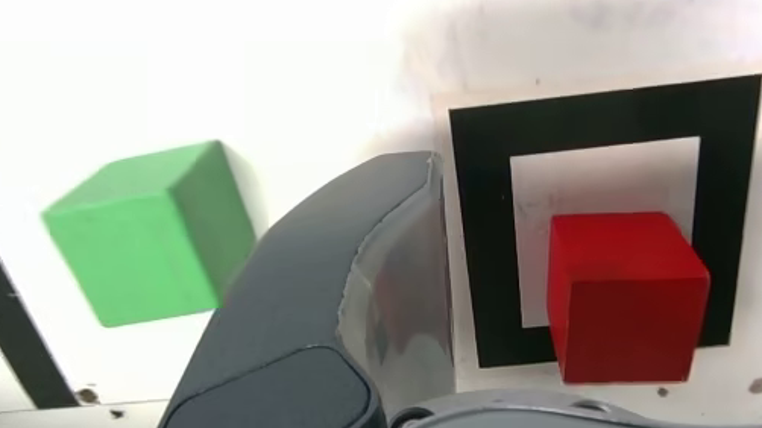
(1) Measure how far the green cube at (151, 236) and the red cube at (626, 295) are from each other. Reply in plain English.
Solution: The 3D distance between the green cube at (151, 236) and the red cube at (626, 295) comes to 13.4 cm.
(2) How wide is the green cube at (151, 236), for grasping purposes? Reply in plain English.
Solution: The true width of the green cube at (151, 236) is 5.4 cm.
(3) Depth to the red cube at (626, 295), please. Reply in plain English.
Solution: The red cube at (626, 295) has a depth from the camera of 16.7 cm.
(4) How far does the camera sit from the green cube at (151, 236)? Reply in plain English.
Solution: Along the camera's viewing axis, the green cube at (151, 236) is 16.3 cm out.
